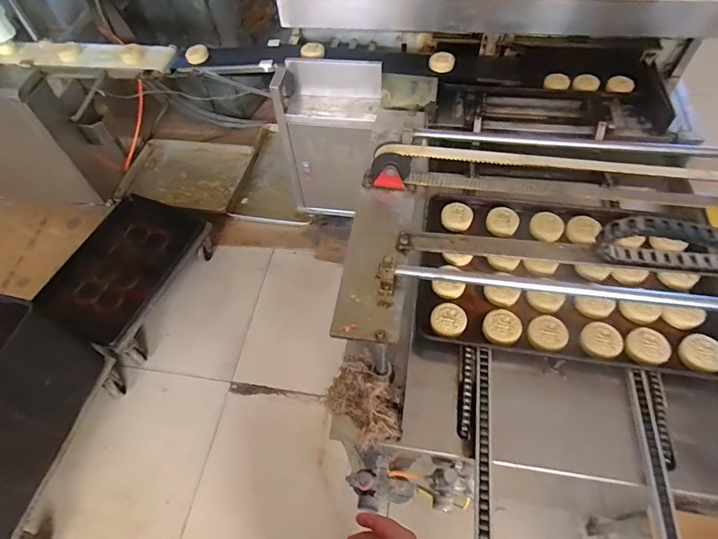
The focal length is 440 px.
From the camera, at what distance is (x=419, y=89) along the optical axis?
1.387 m

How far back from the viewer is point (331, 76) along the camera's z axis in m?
1.401

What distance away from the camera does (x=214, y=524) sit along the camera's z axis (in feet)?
4.306

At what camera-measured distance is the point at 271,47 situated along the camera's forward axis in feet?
4.700

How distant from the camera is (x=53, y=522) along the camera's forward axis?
1274 millimetres

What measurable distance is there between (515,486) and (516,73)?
49.77 inches

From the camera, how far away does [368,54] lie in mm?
1495

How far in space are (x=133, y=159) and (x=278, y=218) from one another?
774 mm

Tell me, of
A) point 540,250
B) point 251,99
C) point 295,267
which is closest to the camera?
point 540,250

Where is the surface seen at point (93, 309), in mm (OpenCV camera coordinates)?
(-920, 138, 1497)

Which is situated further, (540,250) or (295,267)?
(295,267)

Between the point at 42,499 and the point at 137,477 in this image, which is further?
the point at 137,477

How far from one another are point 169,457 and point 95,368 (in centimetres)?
36.9

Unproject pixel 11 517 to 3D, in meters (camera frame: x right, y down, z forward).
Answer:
(-1.003, 0.715, 1.245)

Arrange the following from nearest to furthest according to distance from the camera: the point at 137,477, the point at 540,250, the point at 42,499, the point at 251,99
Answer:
the point at 540,250 < the point at 42,499 < the point at 137,477 < the point at 251,99

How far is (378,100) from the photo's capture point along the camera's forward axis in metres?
1.392

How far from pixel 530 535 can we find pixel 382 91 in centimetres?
138.4

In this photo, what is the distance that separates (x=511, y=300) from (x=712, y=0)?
1074 mm

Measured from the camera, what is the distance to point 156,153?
6.977 ft

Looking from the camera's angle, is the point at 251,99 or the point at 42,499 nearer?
the point at 42,499

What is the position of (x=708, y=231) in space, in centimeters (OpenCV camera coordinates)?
(51.6, -5.6, 65.1)

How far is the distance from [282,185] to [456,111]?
2.847 ft

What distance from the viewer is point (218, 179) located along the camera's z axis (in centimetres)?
204.7
